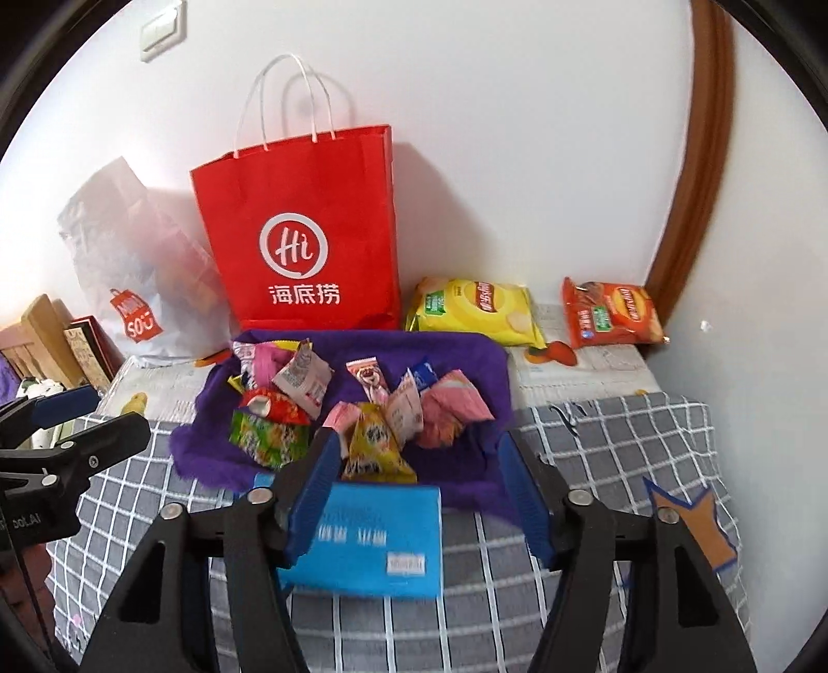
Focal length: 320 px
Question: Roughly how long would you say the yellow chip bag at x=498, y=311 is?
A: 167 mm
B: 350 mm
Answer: A

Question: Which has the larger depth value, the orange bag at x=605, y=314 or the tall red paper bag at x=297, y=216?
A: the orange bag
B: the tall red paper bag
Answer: A

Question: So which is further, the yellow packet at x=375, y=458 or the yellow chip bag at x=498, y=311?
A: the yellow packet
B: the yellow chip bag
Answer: B

